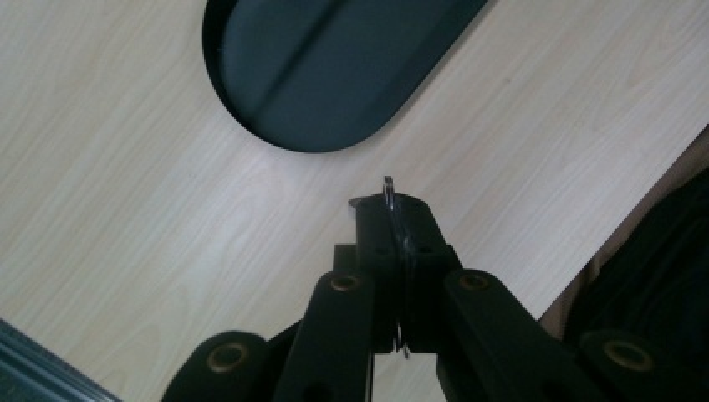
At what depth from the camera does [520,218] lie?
0.297 m

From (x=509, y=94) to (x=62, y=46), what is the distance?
347mm

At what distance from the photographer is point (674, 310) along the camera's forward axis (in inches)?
13.63

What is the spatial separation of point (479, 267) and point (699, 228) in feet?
0.754

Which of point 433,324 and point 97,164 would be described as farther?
point 97,164

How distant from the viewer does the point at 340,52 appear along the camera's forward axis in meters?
0.279

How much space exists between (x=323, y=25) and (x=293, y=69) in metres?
0.040

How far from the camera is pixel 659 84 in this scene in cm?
28.8

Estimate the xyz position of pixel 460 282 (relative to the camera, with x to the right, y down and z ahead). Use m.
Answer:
(0.021, 0.016, 0.073)

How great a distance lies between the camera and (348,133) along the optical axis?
287 mm

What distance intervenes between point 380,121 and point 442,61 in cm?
6.7

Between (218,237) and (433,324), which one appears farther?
(218,237)

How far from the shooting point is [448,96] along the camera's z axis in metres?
0.286

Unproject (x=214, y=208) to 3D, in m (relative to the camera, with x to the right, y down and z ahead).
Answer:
(-0.112, 0.006, 0.291)

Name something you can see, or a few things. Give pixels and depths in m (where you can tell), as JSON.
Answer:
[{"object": "thin metal ring", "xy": [387, 185]}, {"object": "tray", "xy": [335, 76], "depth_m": 0.281}]

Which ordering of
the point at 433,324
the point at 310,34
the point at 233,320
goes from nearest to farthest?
the point at 433,324, the point at 310,34, the point at 233,320

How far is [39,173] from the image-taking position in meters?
0.285

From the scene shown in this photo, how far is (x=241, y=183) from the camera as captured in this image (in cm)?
28.9
